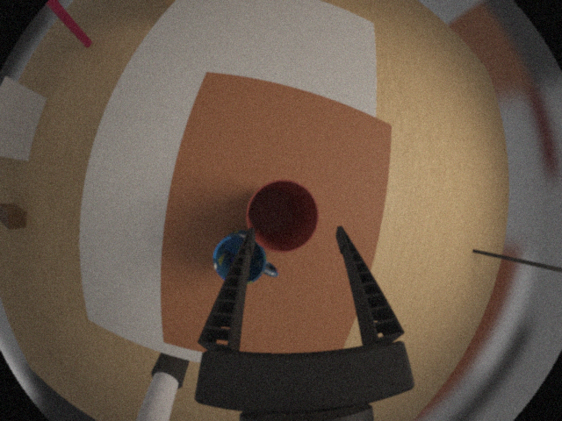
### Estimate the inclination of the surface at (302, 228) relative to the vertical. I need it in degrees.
0°

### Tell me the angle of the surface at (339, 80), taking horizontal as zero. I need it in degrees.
0°

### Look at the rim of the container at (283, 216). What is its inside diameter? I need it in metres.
0.082 m

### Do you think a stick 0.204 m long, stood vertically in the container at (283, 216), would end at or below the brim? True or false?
false

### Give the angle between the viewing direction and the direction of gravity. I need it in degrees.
10°

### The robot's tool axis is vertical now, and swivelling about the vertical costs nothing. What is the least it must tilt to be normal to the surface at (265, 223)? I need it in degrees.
0°

